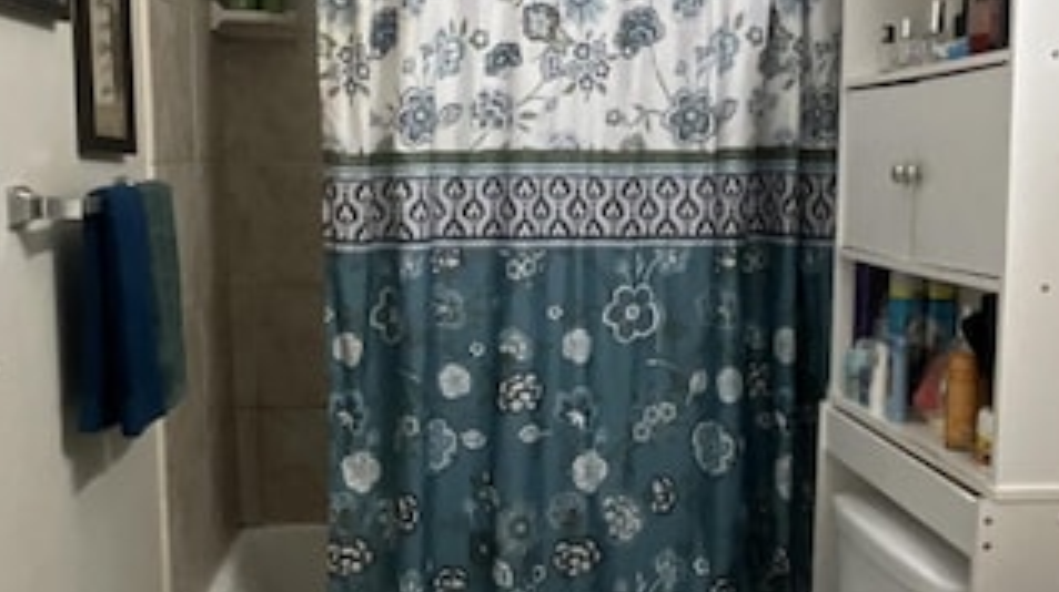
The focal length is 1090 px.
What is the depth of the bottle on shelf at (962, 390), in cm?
144.0
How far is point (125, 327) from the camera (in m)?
1.507
